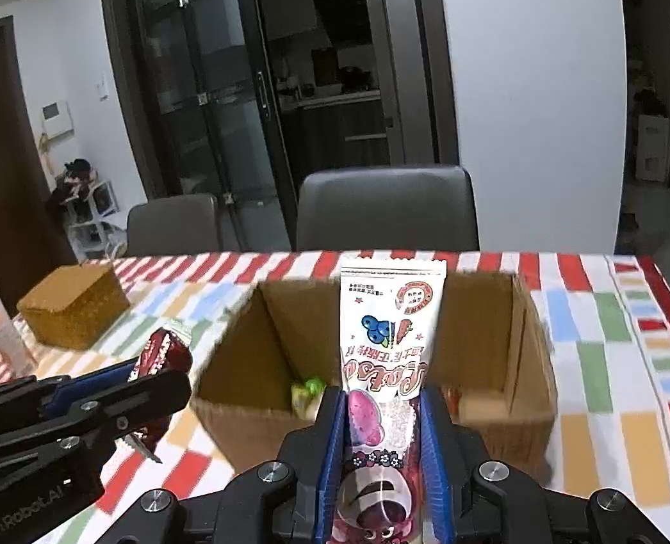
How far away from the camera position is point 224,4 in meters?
1.375

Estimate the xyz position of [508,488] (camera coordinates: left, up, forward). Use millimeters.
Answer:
(-34, -44, 66)

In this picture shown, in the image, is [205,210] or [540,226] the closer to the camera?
[205,210]

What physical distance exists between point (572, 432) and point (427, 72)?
4.067ft

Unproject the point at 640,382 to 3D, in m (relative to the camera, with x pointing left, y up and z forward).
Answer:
(-0.329, -0.119, 0.322)

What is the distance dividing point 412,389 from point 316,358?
28.0cm

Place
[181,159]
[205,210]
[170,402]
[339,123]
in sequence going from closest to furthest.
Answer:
1. [170,402]
2. [205,210]
3. [181,159]
4. [339,123]

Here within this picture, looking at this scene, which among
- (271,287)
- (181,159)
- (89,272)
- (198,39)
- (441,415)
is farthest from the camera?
(181,159)

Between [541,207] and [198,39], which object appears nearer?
[541,207]

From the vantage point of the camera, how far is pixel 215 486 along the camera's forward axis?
34.4 cm

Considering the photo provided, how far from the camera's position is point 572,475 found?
26.6 cm

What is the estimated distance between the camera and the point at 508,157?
1213mm

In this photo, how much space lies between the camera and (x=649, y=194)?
2.337 metres

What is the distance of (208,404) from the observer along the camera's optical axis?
240mm

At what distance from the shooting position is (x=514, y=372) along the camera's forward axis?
31.8 cm

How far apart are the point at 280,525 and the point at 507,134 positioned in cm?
135.3

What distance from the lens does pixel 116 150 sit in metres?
1.845

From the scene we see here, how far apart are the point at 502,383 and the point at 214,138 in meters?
1.731

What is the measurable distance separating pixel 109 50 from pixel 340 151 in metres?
2.324

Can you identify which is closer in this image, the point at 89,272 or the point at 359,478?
the point at 359,478

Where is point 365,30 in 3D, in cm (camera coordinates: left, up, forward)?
(-21.0, 216.9, 306.1)

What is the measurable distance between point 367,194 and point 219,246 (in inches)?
13.92

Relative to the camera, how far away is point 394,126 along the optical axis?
1.570 m
